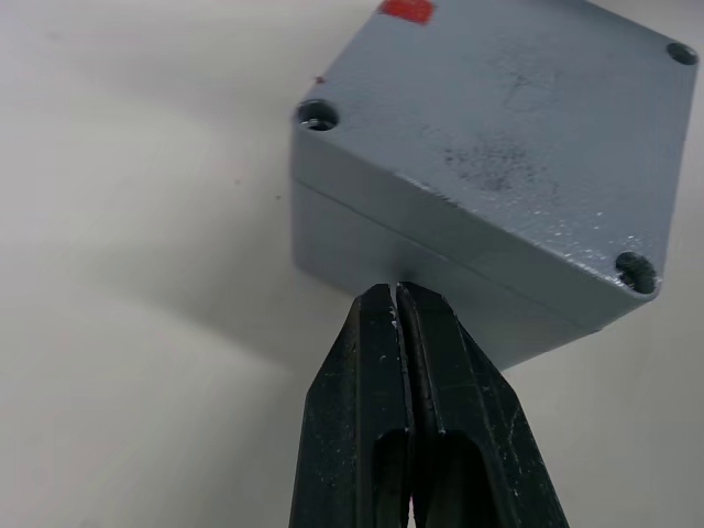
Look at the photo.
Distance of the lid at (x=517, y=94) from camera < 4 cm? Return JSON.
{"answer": false}
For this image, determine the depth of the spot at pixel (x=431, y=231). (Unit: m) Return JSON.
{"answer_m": 0.076}
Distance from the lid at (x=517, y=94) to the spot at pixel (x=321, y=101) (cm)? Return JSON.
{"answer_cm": 4.1}
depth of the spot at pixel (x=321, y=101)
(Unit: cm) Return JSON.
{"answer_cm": 7.3}
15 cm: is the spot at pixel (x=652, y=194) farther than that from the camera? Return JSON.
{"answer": false}
